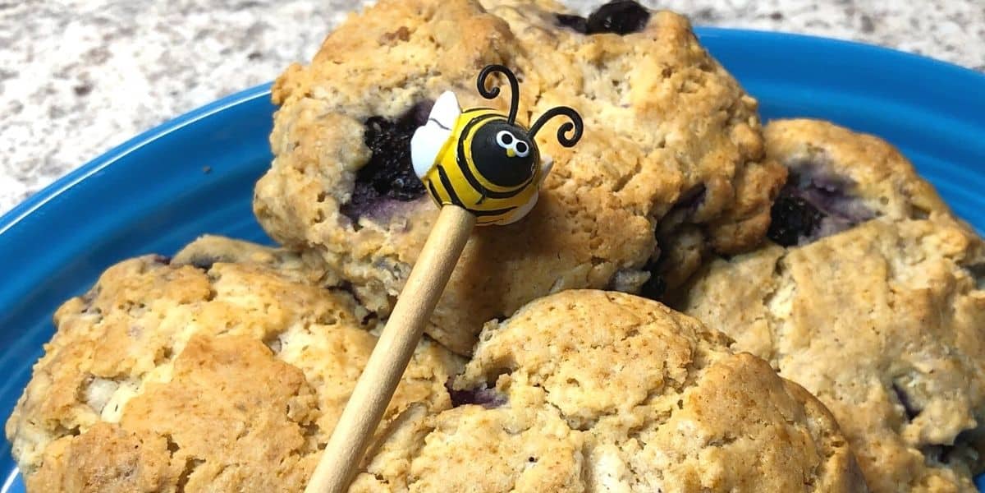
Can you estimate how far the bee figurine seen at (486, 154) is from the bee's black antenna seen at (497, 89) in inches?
about 0.5 in
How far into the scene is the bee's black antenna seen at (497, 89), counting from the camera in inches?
about 8.5 in
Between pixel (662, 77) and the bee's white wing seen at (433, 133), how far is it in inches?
about 2.1 in
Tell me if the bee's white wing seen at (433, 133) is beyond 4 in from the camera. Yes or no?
yes
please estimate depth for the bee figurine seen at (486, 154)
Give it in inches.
about 8.1 in
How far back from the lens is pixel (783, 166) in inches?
about 10.1 in
